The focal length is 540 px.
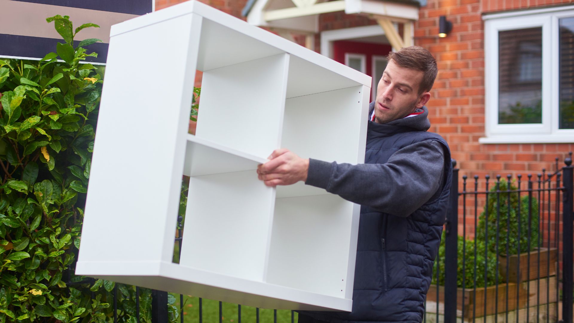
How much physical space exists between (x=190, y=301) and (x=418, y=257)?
12.8 ft

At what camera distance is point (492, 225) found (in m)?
5.05

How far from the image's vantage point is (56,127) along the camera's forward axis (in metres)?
1.87

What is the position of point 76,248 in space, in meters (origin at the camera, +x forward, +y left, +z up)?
(1.98, 0.77, -0.32)

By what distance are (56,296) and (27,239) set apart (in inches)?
9.9

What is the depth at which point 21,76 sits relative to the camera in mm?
1908

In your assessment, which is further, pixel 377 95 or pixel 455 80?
pixel 455 80

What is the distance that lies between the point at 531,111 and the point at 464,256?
2.49 m

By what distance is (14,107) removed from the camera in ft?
5.89

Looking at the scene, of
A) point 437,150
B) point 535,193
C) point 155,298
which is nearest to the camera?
point 437,150

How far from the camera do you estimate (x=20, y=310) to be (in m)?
1.87

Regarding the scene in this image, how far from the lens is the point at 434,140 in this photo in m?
1.84

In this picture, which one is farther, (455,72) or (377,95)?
(455,72)

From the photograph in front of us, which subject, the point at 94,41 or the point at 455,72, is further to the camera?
the point at 455,72

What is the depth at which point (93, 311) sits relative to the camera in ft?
6.66

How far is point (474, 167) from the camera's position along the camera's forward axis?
19.1 feet

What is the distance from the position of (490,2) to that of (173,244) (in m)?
5.31

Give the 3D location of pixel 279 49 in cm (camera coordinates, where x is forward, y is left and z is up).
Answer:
(160, 2, 33)

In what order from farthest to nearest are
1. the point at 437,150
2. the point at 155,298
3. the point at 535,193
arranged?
the point at 535,193 → the point at 155,298 → the point at 437,150

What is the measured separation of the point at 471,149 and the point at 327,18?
2451 mm

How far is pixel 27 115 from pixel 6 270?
0.54m

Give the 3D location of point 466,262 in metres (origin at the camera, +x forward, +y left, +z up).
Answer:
(4.76, -1.58, -0.88)

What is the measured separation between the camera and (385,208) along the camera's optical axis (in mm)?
1646
